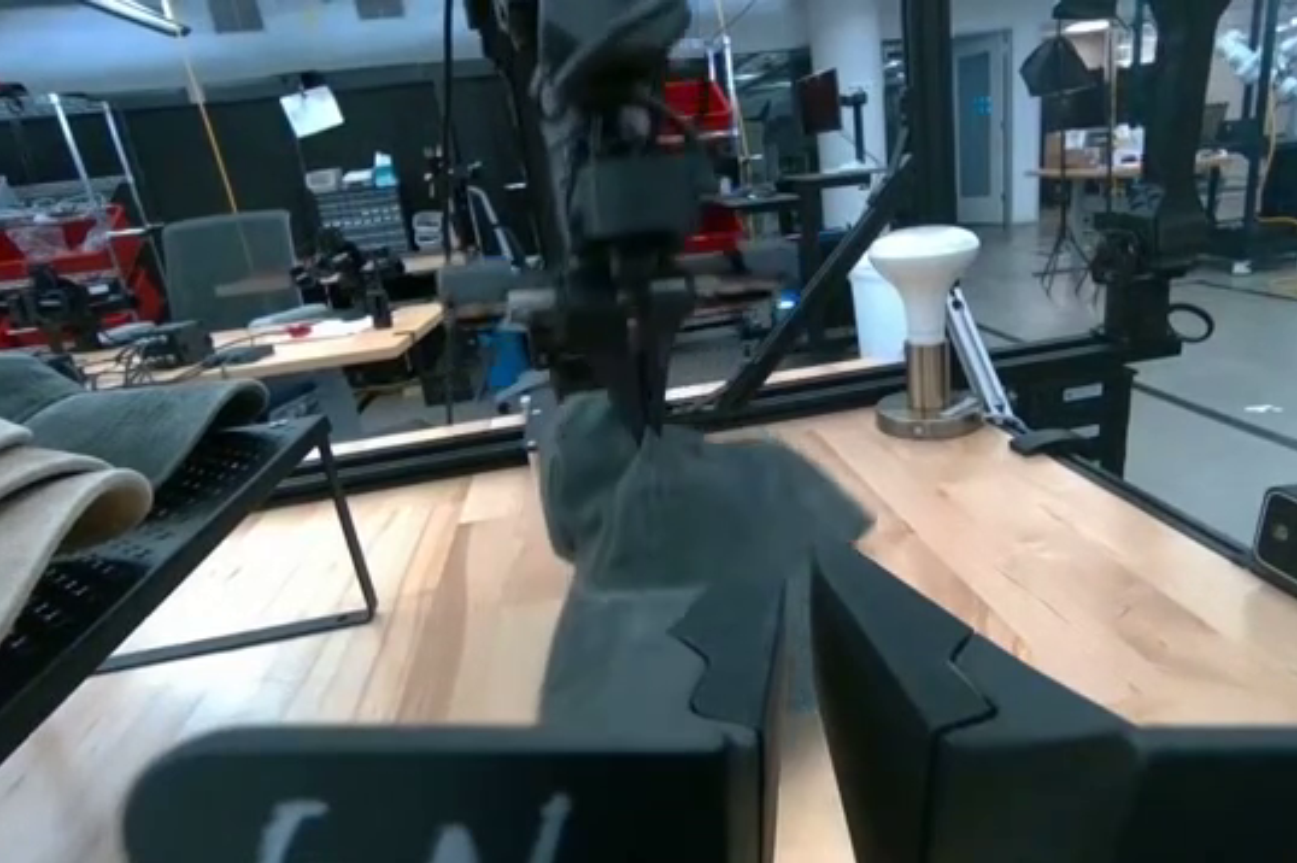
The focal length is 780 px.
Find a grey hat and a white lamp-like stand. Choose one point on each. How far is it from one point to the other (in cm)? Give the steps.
Grey hat: at (126, 425), depth ≈ 34.6 cm
White lamp-like stand: at (924, 254), depth ≈ 64.1 cm
Gap across the image ≈ 45.5 cm
Depth gap = 64.1 - 34.6 = 29.5 cm
Distance = √(gap across the image² + depth gap²) = √(45.5² + 29.5²) = 54.2 cm
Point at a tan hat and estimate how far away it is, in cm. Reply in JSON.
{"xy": [44, 502], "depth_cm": 21.1}
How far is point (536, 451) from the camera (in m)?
0.737
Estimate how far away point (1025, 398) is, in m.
0.831
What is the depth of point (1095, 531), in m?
0.505
